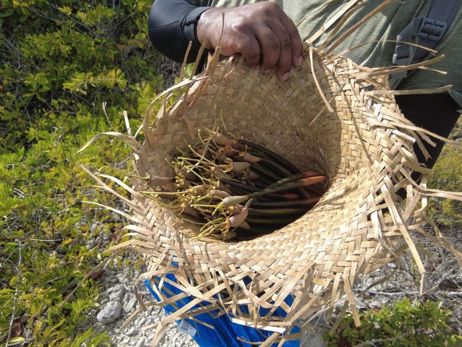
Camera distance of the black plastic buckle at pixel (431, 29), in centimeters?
56.1 centimeters
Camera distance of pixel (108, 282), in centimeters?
84.0 centimeters
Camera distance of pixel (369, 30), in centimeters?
59.9 centimeters
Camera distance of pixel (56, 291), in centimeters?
75.3 centimeters
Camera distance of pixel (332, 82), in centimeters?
57.6 centimeters
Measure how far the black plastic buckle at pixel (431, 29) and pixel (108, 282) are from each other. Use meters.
0.700 meters
